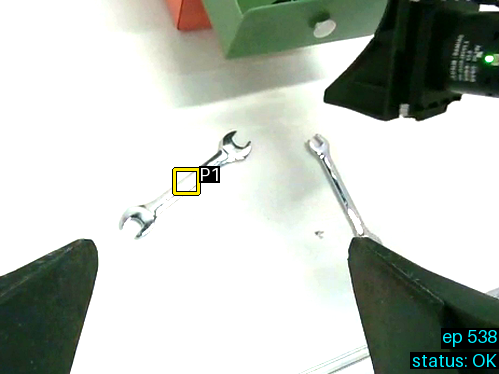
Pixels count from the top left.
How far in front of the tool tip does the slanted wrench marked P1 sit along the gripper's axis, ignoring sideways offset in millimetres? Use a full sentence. The axial distance from the jaws to the slanted wrench marked P1 is 185 millimetres.
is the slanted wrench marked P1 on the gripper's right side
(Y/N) N
